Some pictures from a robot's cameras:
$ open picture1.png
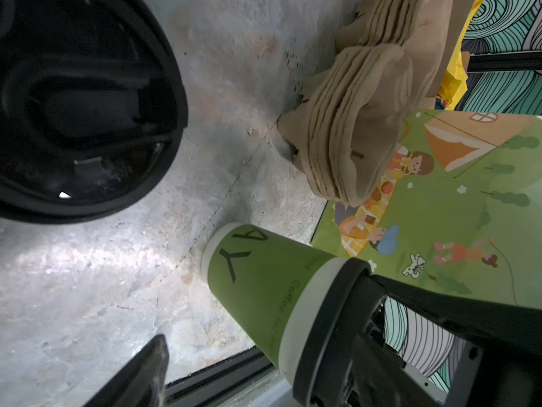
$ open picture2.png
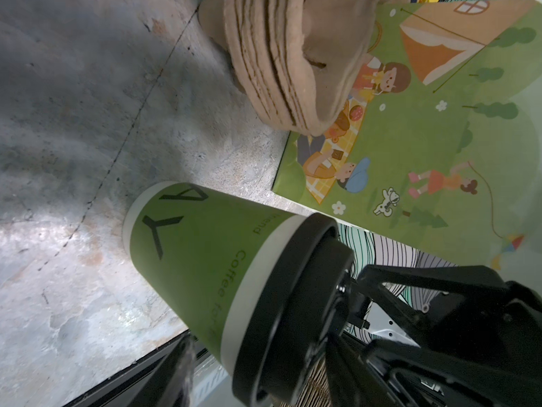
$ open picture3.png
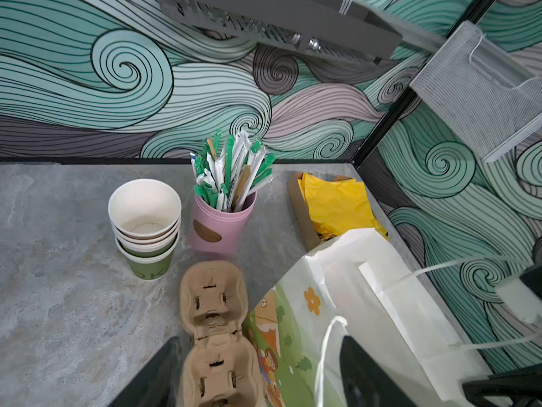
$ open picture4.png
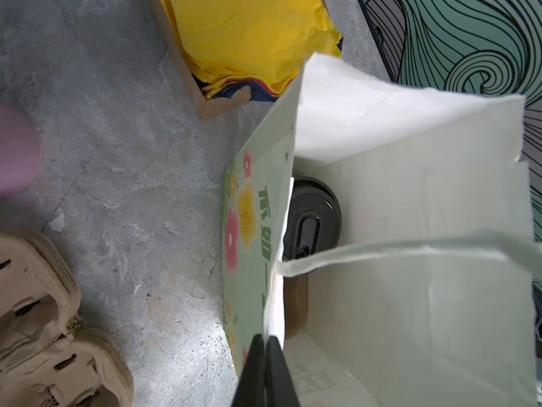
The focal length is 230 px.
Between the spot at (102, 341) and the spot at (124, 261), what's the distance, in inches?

3.3 in

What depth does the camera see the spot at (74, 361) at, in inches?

9.3 in

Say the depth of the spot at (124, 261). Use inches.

11.1 in

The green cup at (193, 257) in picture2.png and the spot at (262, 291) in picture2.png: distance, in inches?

1.5 in

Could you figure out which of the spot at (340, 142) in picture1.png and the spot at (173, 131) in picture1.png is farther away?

the spot at (340, 142) in picture1.png

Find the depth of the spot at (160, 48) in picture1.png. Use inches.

3.4 in

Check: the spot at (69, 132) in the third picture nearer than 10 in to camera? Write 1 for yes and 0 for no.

0

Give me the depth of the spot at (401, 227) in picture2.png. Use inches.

8.9 in

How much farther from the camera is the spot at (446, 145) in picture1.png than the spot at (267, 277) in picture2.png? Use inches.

7.9 in

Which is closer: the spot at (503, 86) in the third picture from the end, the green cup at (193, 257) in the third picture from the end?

the green cup at (193, 257) in the third picture from the end

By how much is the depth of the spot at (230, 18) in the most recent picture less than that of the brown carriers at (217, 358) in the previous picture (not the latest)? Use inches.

2.1 in

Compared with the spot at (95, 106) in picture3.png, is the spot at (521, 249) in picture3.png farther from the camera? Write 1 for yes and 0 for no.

1

